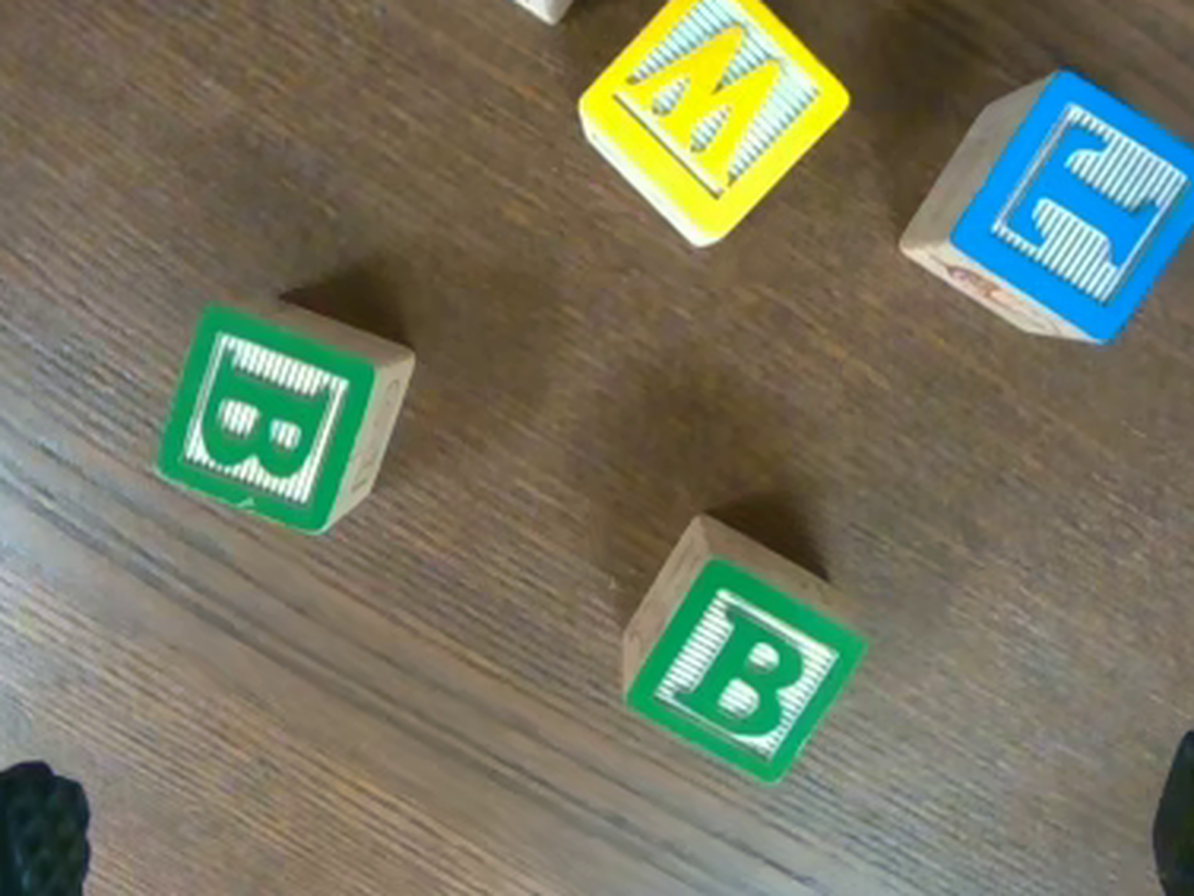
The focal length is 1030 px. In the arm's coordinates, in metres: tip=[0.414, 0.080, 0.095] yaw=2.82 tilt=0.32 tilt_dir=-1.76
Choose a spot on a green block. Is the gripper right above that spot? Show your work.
Green block: pixel (739, 644)
Spot straight below the gripper: (609, 558)
Error right in the image ~ 0.022 m
Error up in the image ~ -0.006 m
Image right, in the arm's axes = (cos(yaw), sin(yaw)) = (cos(2.82), sin(2.82)) = (-0.949, 0.316)
Image up, in the arm's axes = (-sin(yaw), cos(yaw)) = (-0.316, -0.949)
Move = error right * image right + error up * image up = 0.022 * (-0.949, 0.316) + (-0.006) * (-0.316, -0.949) = (-0.019, 0.013) m
Target = tip + move = (0.414, 0.080) + (-0.019, 0.013) = (0.395, 0.093) m
Length of the move = sqrt((-0.019)**2 + 0.013**2) = 0.023 m
Lined up (within 0.02 m)? 0.023 >= 0.02, so no
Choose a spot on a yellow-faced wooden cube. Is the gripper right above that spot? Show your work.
Yellow-faced wooden cube: pixel (711, 102)
Spot straight below the gripper: (609, 558)
Error right in the image ~ 0.015 m
Error up in the image ~ 0.078 m
Image right, in the arm's axes = (cos(yaw), sin(yaw)) = (cos(2.82), sin(2.82)) = (-0.949, 0.316)
Image up, in the arm's axes = (-sin(yaw), cos(yaw)) = (-0.316, -0.949)
Move = error right * image right + error up * image up = 0.015 * (-0.949, 0.316) + 0.078 * (-0.316, -0.949) = (-0.039, -0.069) m
Target = tip + move = (0.414, 0.080) + (-0.039, -0.069) = (0.375, 0.011) m
Length of the move = sqrt((-0.039)**2 + (-0.069)**2) = 0.079 m
Lined up (within 0.02 m)? 0.079 >= 0.02, so no
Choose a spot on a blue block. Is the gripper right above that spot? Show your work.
Blue block: pixel (1078, 220)
Spot straight below the gripper: (609, 558)
Error right in the image ~ 0.070 m
Error up in the image ~ 0.061 m
Image right, in the arm's axes = (cos(yaw), sin(yaw)) = (cos(2.82), sin(2.82)) = (-0.949, 0.316)
Image up, in the arm's axes = (-sin(yaw), cos(yaw)) = (-0.316, -0.949)
Move = error right * image right + error up * image up = 0.070 * (-0.949, 0.316) + 0.061 * (-0.316, -0.949) = (-0.086, -0.036) m
Target = tip + move = (0.414, 0.080) + (-0.086, -0.036) = (0.328, 0.044) m
Length of the move = sqrt((-0.086)**2 + (-0.036)**2) = 0.093 m
Lined up (within 0.02 m)? 0.093 >= 0.02, so no
